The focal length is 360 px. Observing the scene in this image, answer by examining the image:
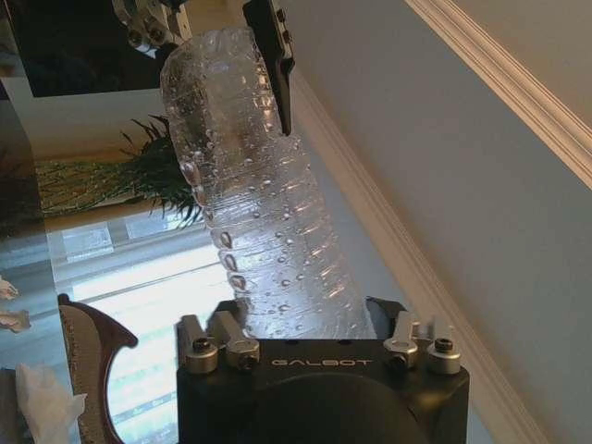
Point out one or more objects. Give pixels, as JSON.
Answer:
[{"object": "bottle", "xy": [254, 203]}]

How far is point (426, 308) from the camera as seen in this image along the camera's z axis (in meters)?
1.932

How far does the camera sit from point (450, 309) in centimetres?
192.8
